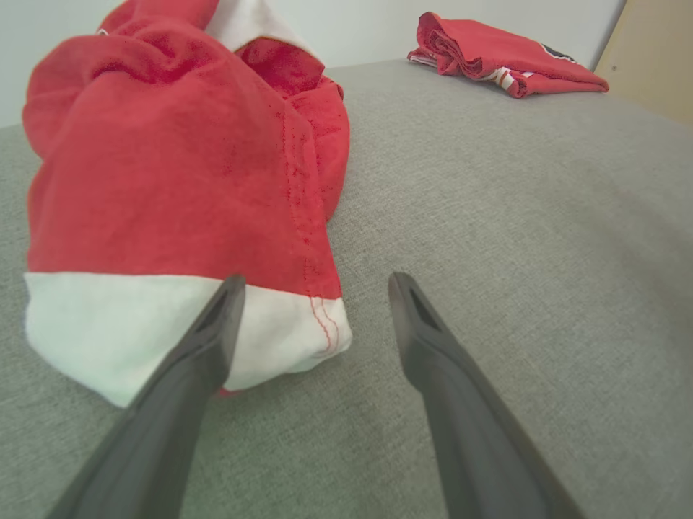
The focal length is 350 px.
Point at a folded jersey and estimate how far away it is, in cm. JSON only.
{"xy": [499, 60], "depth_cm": 35.4}
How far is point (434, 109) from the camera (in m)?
0.311
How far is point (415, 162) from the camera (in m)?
0.241
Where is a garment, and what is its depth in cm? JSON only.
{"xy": [176, 181], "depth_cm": 11.0}
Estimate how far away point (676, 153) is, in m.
0.306
